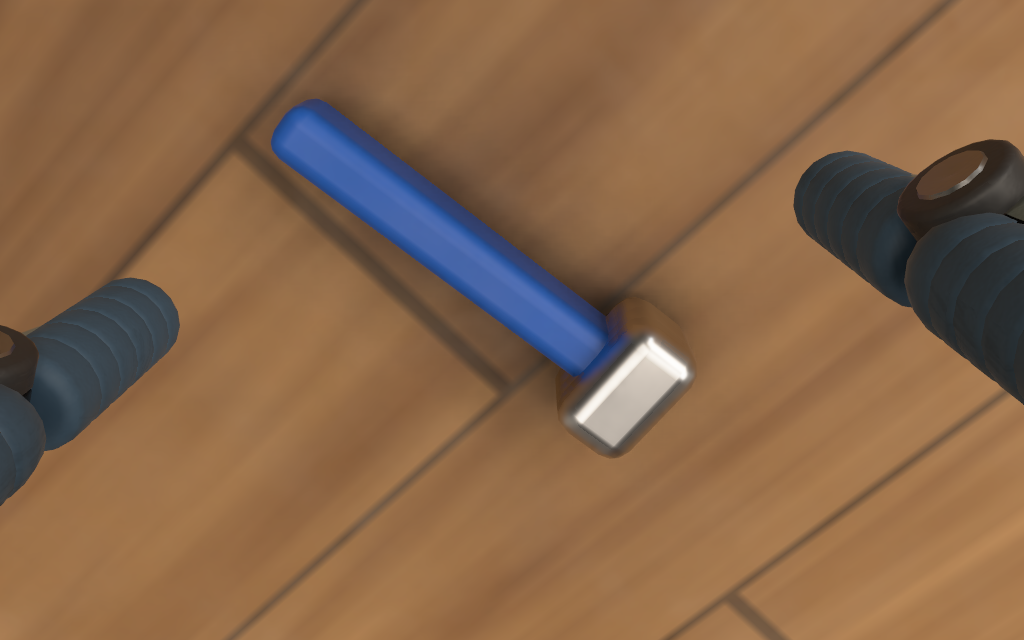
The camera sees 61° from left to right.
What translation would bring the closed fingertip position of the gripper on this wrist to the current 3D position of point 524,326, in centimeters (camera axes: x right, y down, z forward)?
(0.3, -2.0, 10.0)

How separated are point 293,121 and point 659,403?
134 millimetres

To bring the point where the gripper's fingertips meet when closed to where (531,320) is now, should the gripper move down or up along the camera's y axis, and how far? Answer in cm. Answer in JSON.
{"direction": "up", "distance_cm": 2.2}

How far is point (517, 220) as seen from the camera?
28.2 cm

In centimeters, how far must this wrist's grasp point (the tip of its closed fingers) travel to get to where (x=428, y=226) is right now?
10.5

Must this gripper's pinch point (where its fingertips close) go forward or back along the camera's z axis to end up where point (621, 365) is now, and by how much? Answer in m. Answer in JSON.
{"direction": "forward", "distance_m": 0.093}

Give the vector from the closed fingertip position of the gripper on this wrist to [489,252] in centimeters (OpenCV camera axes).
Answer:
(-0.7, -4.2, 9.4)

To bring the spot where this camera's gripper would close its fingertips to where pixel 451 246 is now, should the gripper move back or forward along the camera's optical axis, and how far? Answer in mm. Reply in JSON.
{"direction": "forward", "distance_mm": 91}

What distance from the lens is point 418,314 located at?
0.294 metres

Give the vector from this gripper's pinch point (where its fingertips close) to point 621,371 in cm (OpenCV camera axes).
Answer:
(3.2, -0.7, 9.4)

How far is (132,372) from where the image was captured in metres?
0.140

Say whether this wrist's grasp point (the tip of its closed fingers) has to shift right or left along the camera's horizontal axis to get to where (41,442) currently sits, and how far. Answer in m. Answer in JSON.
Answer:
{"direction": "left", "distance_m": 0.062}

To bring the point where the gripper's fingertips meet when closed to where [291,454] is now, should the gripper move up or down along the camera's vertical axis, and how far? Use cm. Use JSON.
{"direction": "down", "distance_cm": 2.6}

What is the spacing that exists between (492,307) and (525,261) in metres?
0.020

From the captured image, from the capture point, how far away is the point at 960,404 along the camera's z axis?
30.2cm

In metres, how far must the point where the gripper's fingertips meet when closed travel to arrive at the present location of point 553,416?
0.142

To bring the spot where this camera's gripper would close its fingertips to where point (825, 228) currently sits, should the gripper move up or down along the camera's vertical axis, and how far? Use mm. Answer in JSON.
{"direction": "up", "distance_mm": 36}

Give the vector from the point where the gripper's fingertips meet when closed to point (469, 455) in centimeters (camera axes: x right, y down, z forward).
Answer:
(-1.6, 2.6, 14.8)

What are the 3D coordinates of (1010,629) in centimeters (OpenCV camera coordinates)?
(19.1, 11.9, 33.5)
